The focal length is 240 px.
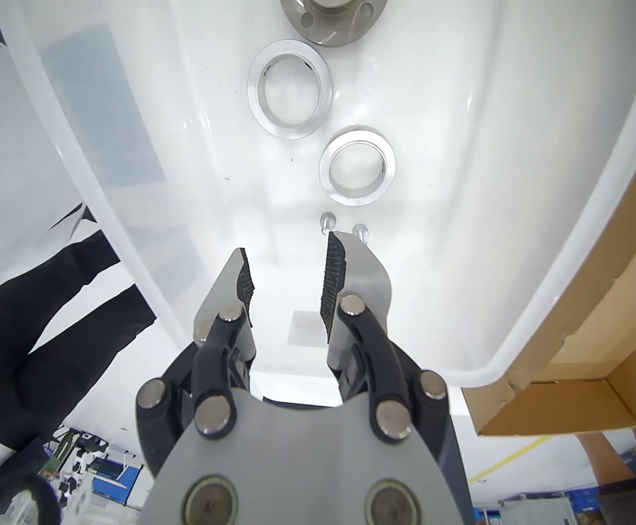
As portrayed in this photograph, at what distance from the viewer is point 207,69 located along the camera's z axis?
0.469 ft

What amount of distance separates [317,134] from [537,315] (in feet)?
0.509

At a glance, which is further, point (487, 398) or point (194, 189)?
point (487, 398)

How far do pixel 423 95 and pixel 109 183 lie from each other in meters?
0.169

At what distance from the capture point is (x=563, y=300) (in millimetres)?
153

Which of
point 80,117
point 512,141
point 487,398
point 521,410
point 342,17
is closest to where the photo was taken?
point 80,117

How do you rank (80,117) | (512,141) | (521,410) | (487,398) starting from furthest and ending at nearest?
1. (521,410)
2. (487,398)
3. (512,141)
4. (80,117)

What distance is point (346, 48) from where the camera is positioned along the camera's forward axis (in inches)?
5.06

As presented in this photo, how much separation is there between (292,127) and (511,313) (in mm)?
158

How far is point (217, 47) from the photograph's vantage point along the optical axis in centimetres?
13.6

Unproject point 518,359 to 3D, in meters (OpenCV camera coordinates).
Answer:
(0.189, 0.095, 0.197)

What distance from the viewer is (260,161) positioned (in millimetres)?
173

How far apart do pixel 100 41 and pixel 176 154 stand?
3.09 inches

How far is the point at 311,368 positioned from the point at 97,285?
1690 mm

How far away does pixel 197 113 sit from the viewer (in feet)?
0.521

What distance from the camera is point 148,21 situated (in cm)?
13.1

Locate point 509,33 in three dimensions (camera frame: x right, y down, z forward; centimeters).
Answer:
(10.9, -11.6, 11.2)

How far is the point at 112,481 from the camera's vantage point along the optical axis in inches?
155.39

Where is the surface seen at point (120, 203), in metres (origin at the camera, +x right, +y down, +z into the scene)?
(-0.082, -0.022, 0.106)

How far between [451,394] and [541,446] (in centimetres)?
325.9

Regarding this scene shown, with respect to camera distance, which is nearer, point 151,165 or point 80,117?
point 80,117

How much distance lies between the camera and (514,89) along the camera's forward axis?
0.415 ft

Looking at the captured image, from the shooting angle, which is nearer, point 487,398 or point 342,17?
point 342,17
